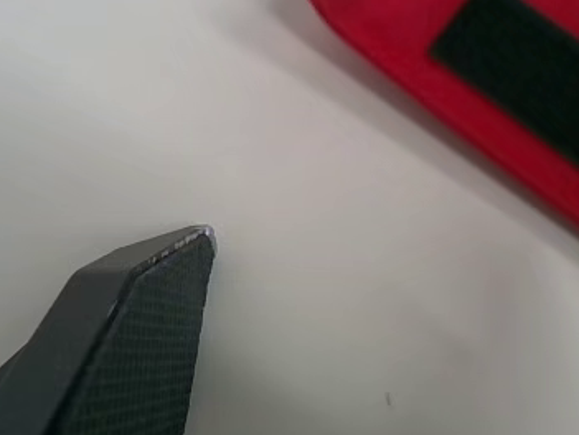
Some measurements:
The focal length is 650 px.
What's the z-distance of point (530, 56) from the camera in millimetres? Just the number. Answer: 123
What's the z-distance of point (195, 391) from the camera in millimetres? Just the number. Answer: 96
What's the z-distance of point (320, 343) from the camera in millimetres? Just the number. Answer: 103
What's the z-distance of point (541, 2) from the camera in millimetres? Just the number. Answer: 128
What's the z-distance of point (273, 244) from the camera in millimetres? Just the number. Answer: 108
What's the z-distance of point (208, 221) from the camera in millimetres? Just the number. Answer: 107
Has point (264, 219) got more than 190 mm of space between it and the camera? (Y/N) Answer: N.
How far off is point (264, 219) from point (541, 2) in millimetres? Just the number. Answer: 75
